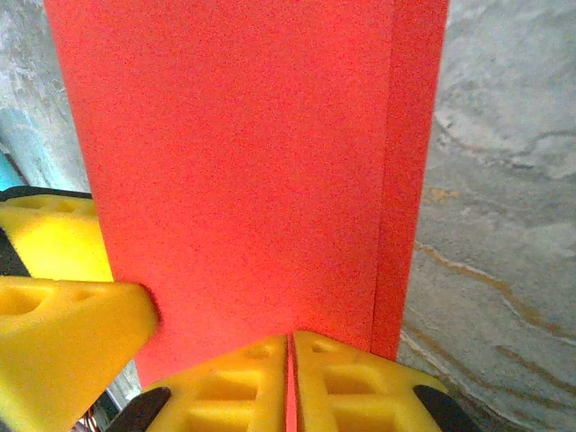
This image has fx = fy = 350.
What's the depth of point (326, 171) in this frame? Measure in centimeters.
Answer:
6.8 cm
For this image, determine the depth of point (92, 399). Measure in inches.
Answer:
3.5 in
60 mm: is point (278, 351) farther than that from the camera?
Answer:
yes
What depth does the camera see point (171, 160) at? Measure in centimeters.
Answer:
8.4 cm
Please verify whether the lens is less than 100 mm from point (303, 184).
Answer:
yes
